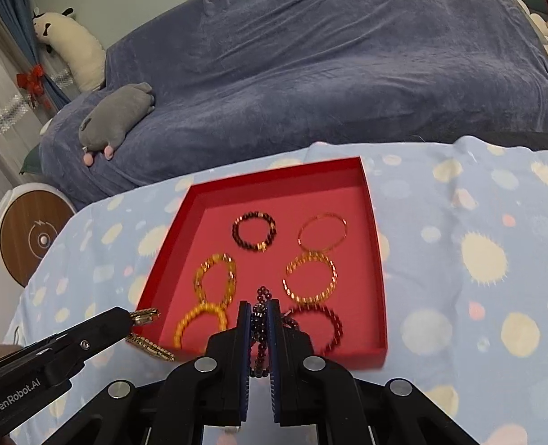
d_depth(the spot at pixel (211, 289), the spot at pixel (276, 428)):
13 cm
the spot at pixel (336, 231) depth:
32 cm
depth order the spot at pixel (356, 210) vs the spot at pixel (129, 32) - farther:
the spot at pixel (129, 32)
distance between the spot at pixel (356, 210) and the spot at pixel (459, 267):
14 cm
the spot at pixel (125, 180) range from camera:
100 cm
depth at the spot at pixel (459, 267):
23 cm
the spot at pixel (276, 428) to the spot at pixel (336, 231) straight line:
22 cm
